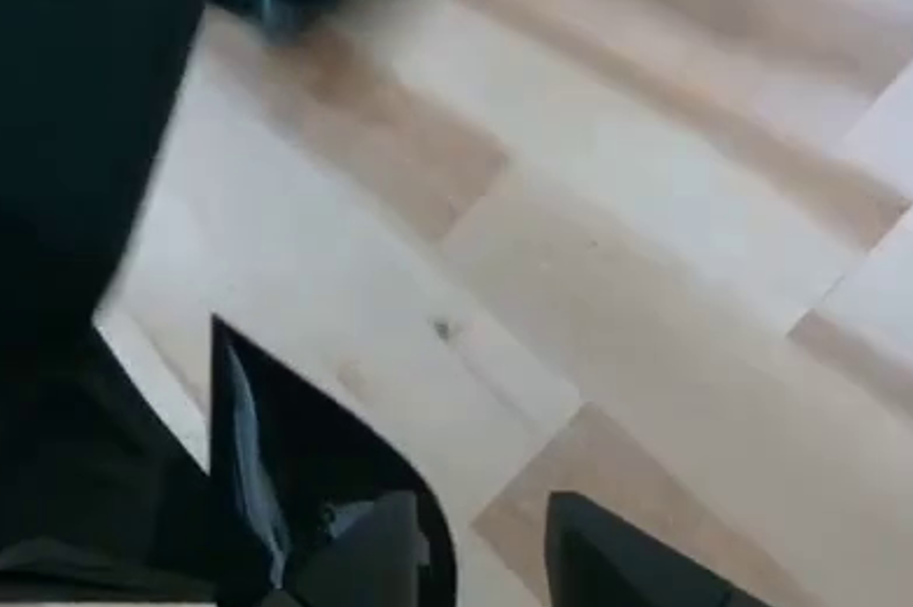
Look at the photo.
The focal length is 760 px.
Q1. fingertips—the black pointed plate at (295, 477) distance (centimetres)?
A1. 7.0 cm away.

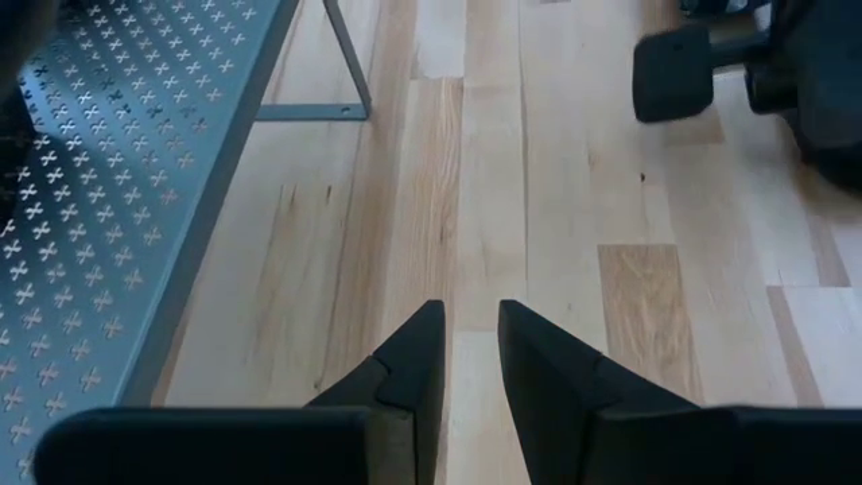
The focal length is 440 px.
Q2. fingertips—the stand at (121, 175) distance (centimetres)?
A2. 14.4 cm away.

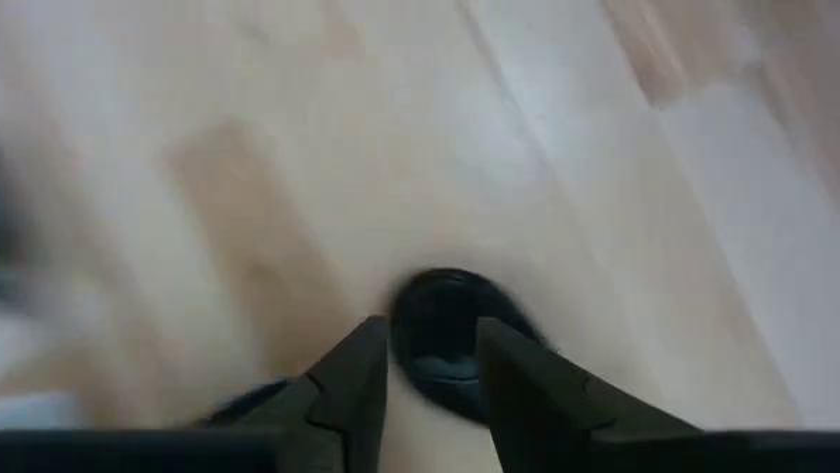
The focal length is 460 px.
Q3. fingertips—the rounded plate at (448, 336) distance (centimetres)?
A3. 7.0 cm away.

